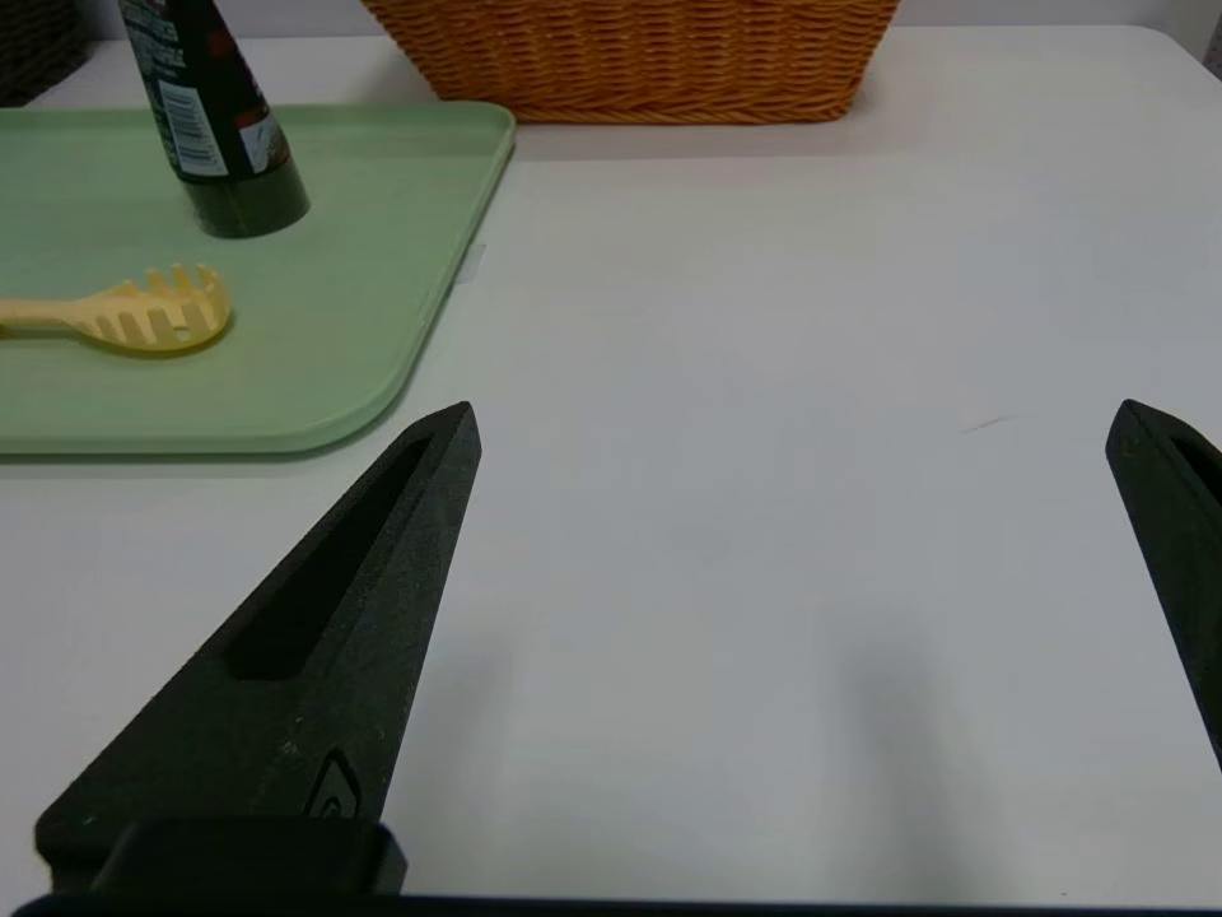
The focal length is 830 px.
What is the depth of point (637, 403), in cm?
28.2
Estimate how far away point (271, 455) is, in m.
0.266
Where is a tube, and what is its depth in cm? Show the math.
Position in the image: (211, 112)
Endpoints: (160, 129), (260, 92)
Span in the image = sqrt((260 - 160)^2 + (129 - 92)^2) = 107 px
True span: about 4.3 cm
Distance from the camera = focal length * true span / span in the image = 830 * 4.3 / 107 = 33.4 cm
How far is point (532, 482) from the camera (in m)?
0.255
